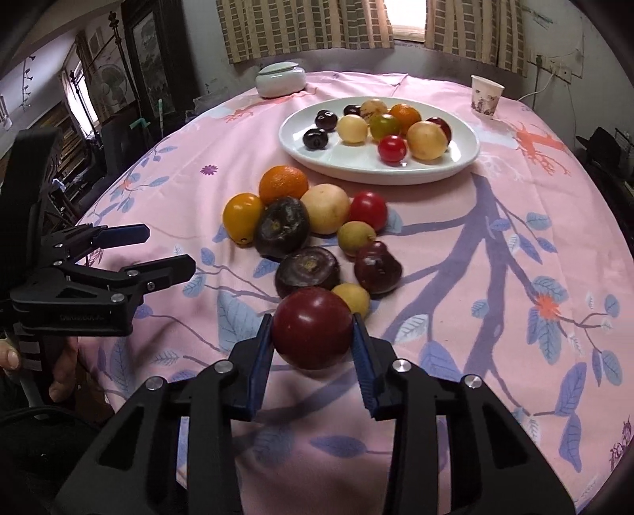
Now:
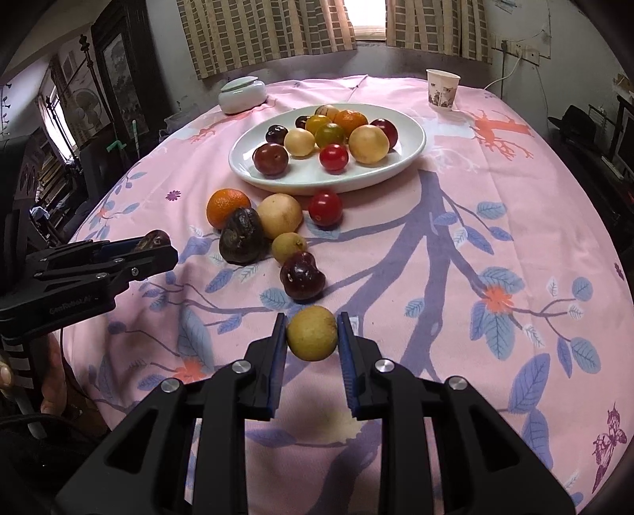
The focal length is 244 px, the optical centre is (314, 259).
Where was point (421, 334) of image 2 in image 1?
[485, 336]
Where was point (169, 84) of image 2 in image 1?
[199, 66]
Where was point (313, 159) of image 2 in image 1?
[368, 148]
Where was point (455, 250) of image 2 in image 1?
[510, 256]
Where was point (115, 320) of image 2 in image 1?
hidden
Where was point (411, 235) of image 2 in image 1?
[471, 236]
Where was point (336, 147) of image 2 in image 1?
[394, 138]
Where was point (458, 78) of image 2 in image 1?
[502, 88]
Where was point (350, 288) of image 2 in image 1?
[418, 284]
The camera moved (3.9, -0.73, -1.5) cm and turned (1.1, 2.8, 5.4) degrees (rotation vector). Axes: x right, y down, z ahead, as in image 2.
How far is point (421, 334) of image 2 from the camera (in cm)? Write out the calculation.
Same point in image 1: (485, 336)
Lens distortion: too large to triangulate
Depth by eye ~ 14.2 cm
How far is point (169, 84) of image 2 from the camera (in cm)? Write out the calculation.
Same point in image 1: (199, 66)
Lens distortion: too large to triangulate
Depth by eye ~ 115.3 cm
